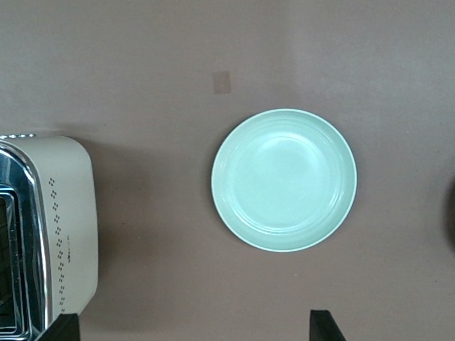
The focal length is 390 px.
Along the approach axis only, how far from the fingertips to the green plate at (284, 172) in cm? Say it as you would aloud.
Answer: thirty-nine centimetres
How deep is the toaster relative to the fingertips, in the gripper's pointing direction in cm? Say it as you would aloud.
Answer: twenty-one centimetres
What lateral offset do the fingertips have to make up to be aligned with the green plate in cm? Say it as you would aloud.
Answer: ten centimetres right
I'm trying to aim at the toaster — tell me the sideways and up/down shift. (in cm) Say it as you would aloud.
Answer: eighteen centimetres left / three centimetres up
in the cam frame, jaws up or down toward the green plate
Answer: up
